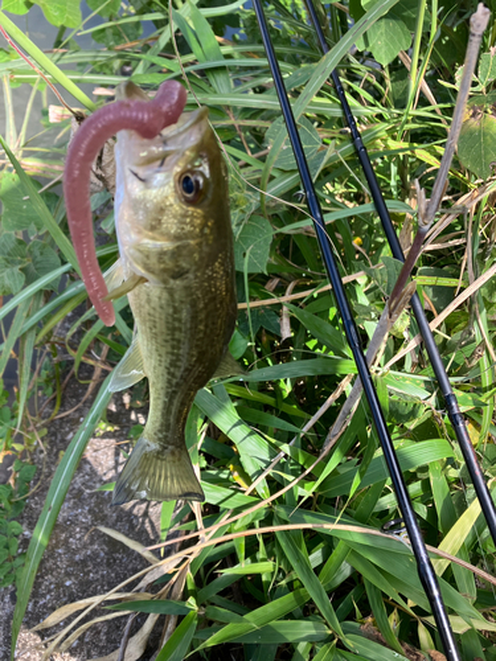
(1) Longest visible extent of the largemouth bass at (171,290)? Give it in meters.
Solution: 0.154 meters.
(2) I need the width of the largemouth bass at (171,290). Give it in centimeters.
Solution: 4.9 centimeters.
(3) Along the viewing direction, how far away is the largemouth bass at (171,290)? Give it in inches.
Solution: 10.2 inches.
